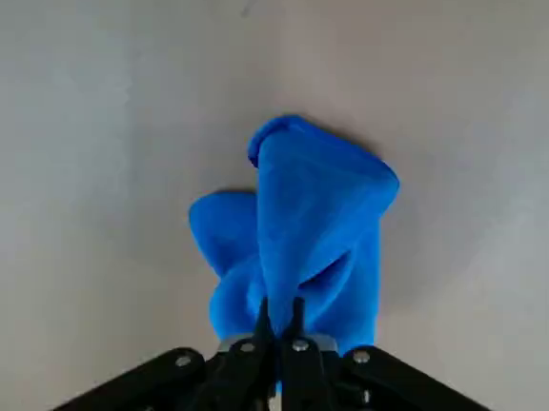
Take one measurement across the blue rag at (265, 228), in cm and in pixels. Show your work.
Physical size ≈ 13.9 cm
Edges: (190, 216), (379, 247)
Apparent size = √((379 - 190)² + (247 - 216)²) = 192 px
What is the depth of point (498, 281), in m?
0.269
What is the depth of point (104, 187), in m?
0.298
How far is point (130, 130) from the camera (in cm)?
27.7
